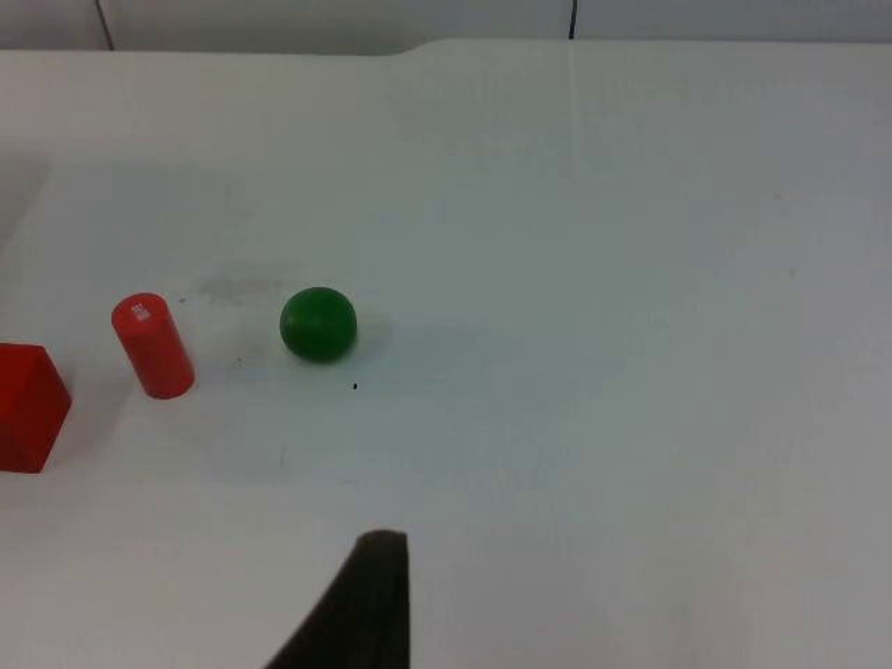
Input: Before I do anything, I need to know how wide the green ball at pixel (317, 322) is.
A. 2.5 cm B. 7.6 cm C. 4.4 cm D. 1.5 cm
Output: C
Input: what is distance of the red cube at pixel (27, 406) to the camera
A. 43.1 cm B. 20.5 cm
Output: A
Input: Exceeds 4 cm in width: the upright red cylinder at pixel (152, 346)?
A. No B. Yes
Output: A
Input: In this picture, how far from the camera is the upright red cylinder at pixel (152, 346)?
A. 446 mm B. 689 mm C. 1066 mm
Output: A
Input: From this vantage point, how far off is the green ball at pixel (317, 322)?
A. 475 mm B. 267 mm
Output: A
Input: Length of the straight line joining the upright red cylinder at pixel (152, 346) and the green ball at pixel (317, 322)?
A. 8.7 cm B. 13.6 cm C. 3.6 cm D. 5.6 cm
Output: A
